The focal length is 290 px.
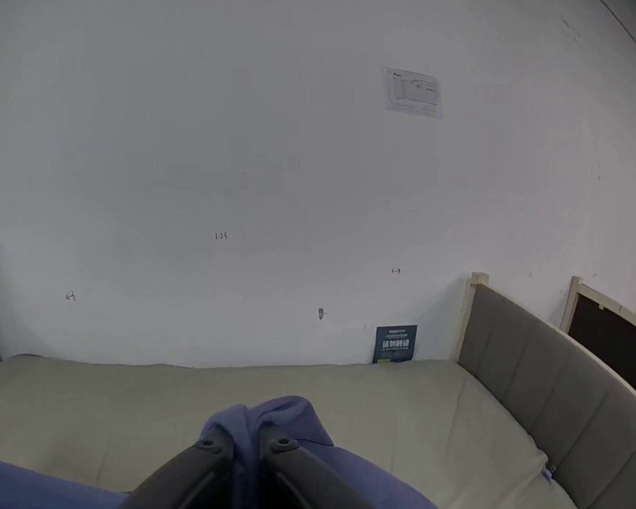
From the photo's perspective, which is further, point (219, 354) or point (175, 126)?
point (219, 354)

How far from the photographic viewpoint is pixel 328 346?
1.06 metres

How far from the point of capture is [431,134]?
0.98 metres

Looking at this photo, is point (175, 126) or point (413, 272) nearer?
point (175, 126)

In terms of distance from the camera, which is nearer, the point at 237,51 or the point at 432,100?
the point at 237,51

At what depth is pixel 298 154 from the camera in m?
0.92

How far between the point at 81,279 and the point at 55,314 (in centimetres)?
23.4

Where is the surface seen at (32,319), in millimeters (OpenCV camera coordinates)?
(-1213, 233, 818)

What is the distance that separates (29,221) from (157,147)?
0.62 metres

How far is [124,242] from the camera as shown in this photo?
33.85 inches

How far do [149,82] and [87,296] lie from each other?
32.39 inches

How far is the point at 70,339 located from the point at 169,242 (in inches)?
25.44

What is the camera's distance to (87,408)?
0.60m

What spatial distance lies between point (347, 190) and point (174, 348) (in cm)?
84.2

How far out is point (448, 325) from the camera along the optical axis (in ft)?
3.75

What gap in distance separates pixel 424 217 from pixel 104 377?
1287 mm

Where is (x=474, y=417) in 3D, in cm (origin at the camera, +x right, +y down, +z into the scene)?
(49.0, 44.3, 71.2)

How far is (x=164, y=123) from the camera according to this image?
817 mm

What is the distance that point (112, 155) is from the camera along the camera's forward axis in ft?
2.62

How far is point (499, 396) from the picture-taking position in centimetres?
77.5

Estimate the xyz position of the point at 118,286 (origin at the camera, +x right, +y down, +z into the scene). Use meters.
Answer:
(-0.710, 0.094, 0.879)
